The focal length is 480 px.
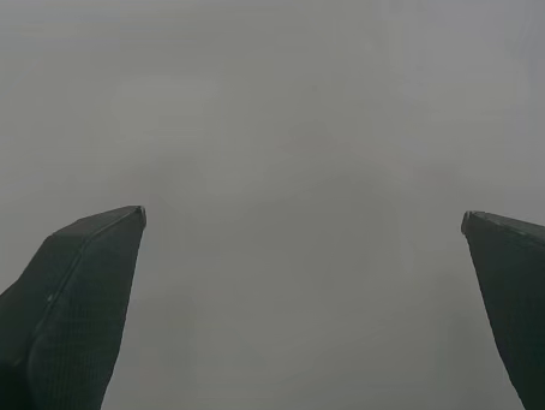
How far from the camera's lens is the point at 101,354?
7.6 centimetres

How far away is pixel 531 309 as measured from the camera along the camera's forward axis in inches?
2.96

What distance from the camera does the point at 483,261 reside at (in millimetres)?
92

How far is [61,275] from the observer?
0.066m

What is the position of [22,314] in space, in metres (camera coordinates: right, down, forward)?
(-0.032, 0.014, 0.060)

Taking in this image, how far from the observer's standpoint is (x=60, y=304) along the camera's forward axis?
0.064m

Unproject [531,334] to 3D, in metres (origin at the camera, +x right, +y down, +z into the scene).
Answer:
(0.041, 0.021, 0.075)

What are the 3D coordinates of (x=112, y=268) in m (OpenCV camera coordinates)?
(-0.028, 0.011, 0.082)

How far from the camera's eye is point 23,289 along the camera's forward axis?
0.063m

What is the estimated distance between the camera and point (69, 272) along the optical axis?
6.6 centimetres

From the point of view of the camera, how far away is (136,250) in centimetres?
9.5

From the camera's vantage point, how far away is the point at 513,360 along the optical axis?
0.079 meters
